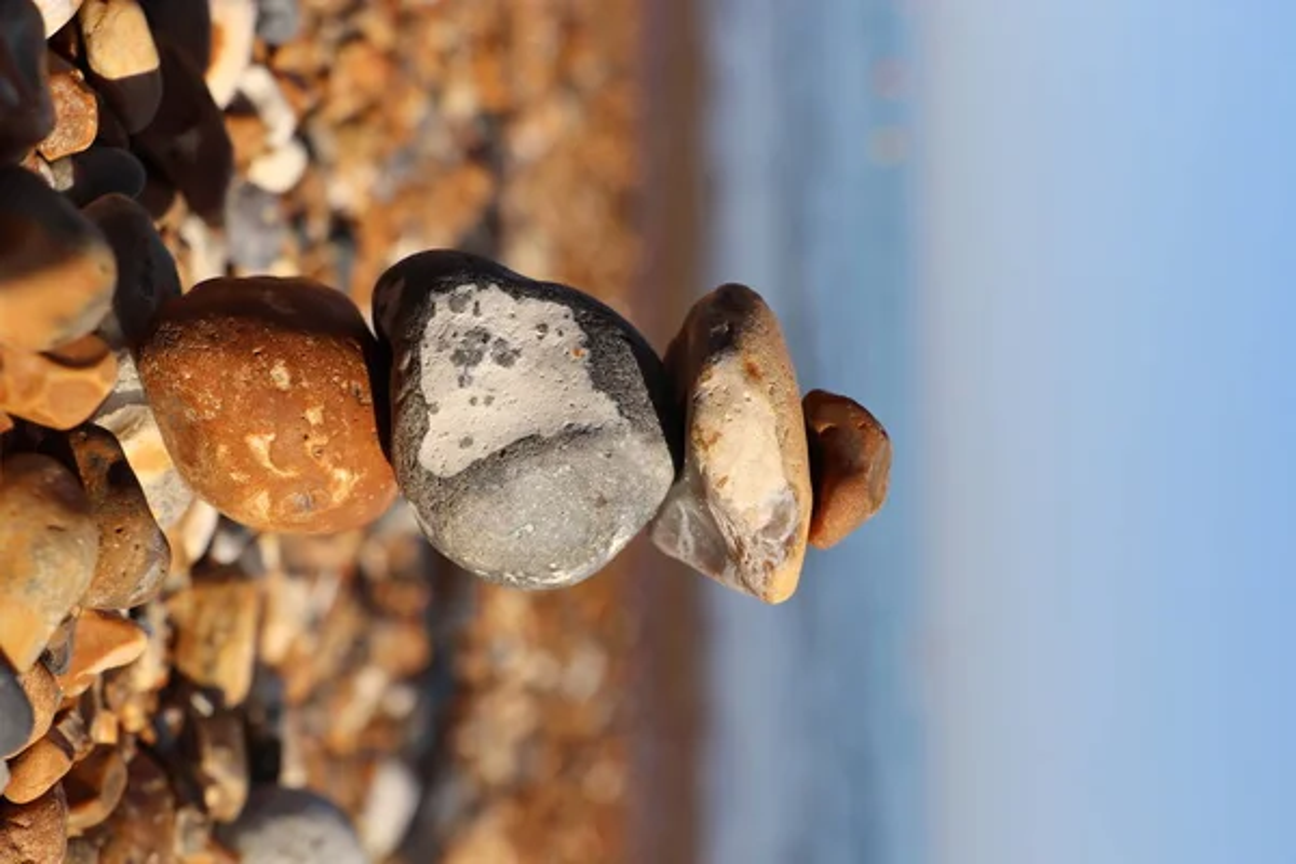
The tan rounded stone at (737, 450) appears at a camera distance of 0.340 m.
The actual length of the tan rounded stone at (737, 450) is close to 0.054 m.
The orange brown pebble at (271, 402) measures 0.042 m across.
In this image, the depth of the gray speckled stone at (521, 420) is roughly 0.345 m.
